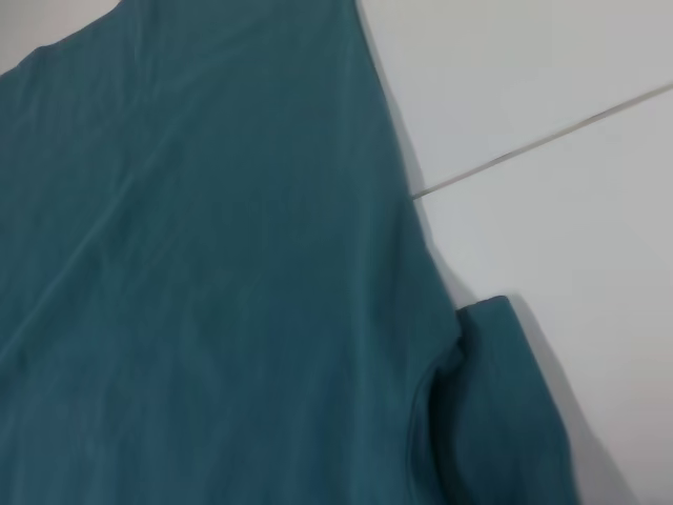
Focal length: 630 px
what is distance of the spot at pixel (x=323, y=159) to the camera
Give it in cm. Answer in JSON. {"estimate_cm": 34}
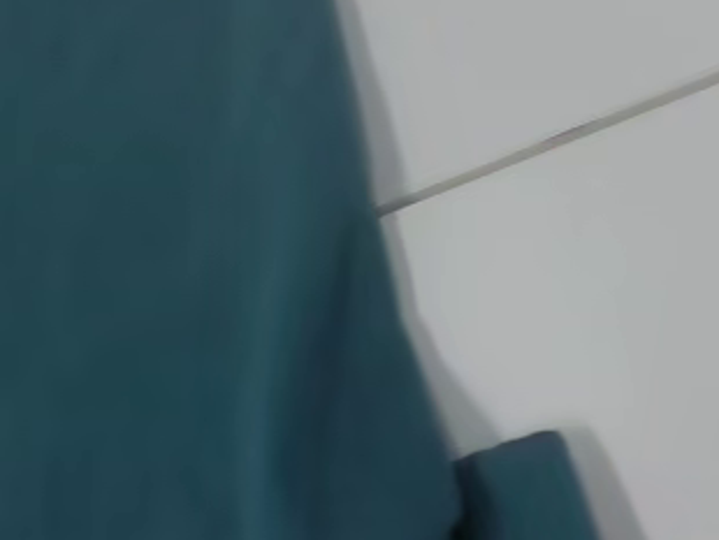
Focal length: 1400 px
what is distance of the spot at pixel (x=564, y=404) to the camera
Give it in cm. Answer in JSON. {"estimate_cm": 26}
